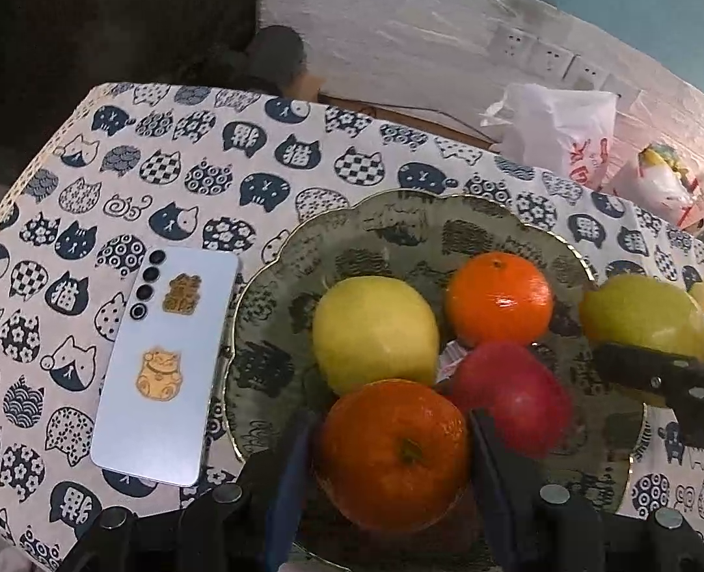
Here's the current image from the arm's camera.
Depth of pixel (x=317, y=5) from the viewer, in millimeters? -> 692 millimeters
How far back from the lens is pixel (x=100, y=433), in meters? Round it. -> 0.19 meters
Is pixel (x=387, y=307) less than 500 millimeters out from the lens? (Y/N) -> Y
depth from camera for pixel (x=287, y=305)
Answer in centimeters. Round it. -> 27 centimeters
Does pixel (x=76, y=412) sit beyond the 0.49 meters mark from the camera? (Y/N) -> N
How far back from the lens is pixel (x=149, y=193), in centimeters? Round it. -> 29 centimeters
